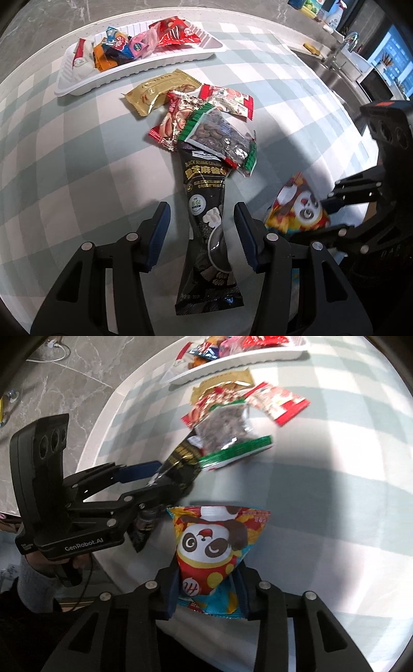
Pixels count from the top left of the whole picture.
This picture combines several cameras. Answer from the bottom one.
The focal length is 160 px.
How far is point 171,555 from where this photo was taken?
0.554 feet

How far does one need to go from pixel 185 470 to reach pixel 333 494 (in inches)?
5.22

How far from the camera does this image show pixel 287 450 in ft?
0.383

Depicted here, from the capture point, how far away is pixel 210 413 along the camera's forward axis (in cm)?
13.7

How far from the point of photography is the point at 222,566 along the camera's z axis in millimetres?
90

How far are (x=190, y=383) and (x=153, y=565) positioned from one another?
0.307m

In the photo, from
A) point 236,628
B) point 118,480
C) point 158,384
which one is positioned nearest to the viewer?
point 236,628

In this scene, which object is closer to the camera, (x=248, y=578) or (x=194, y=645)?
(x=248, y=578)

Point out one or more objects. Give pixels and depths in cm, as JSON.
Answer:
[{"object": "panda snack bag", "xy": [214, 543], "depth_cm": 9.4}]

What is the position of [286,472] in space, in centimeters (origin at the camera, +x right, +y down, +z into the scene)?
(6.5, -3.4, 11.6)

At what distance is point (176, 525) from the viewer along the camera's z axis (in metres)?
0.119

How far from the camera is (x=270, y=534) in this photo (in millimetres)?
116

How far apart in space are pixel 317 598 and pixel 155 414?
344 millimetres

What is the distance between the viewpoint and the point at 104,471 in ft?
0.488

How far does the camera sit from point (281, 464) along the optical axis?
11.9cm

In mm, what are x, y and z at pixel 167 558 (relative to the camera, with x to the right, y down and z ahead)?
(-45, 50, 171)

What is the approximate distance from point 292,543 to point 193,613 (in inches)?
4.73

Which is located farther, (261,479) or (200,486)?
(200,486)
